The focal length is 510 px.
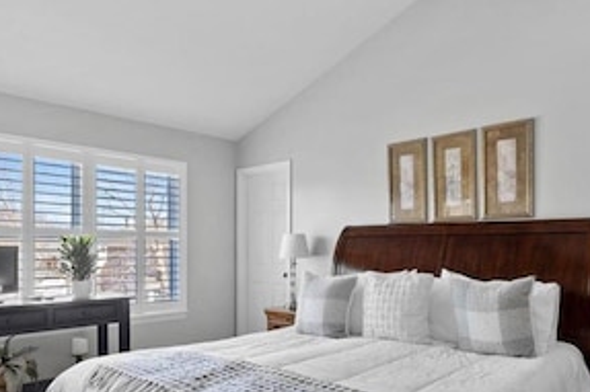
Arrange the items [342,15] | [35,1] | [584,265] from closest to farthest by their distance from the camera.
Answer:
[584,265] → [35,1] → [342,15]

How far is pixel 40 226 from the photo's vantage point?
14.8ft

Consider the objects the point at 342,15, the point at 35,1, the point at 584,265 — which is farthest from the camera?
the point at 342,15

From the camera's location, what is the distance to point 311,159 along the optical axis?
4940mm

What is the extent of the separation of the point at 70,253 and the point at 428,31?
3.33m

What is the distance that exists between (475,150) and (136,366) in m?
2.66

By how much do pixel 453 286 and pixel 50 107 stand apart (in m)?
3.64

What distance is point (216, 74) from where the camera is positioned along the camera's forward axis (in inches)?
181

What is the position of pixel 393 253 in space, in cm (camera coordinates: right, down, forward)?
(79, 47, 390)

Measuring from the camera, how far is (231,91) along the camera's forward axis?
16.0ft

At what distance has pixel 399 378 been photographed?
2.10m

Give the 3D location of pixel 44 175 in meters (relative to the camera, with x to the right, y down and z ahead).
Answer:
(-2.05, -0.13, 4.58)

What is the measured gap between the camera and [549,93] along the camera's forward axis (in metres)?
3.31

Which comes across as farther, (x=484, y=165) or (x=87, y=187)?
(x=87, y=187)

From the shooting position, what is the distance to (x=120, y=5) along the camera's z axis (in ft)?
12.0

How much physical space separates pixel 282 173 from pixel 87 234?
1.90 m

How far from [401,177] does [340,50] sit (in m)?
1.32

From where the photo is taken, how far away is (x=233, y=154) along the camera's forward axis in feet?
19.2

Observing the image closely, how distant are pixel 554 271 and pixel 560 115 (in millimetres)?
1029

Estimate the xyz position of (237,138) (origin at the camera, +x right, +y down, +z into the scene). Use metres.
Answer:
(-0.58, -0.58, 5.81)

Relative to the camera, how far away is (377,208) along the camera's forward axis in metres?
4.28

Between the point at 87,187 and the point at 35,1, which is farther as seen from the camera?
the point at 87,187

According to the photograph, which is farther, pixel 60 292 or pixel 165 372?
pixel 60 292
